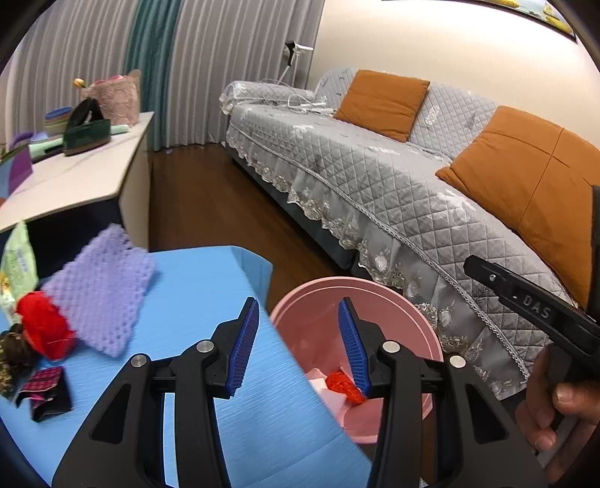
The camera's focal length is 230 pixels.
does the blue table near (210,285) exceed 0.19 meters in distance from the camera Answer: Yes.
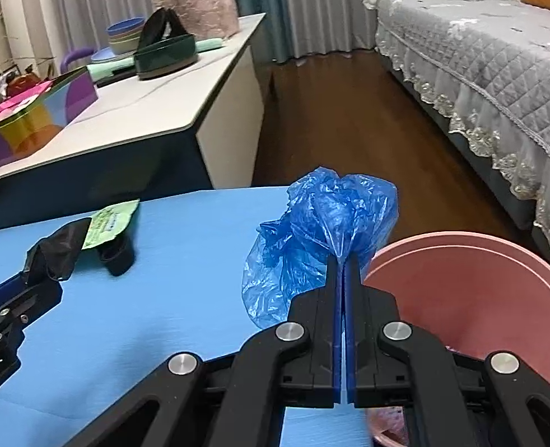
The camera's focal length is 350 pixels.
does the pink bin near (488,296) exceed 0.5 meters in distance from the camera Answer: No.
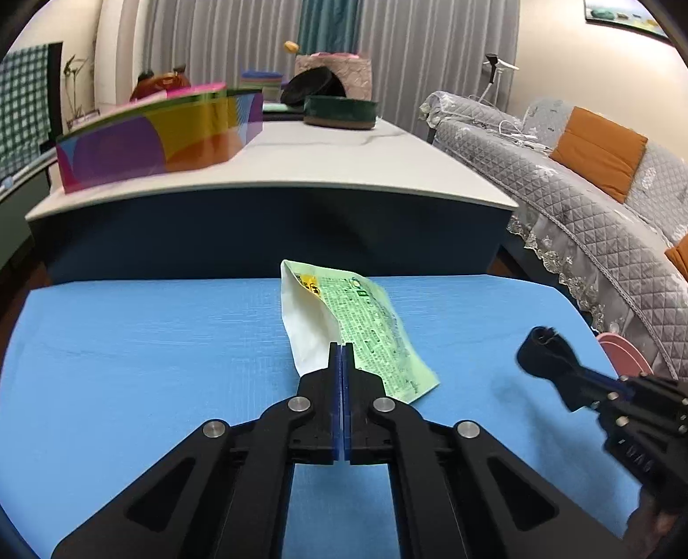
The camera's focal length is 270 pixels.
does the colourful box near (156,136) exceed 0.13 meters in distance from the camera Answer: Yes.
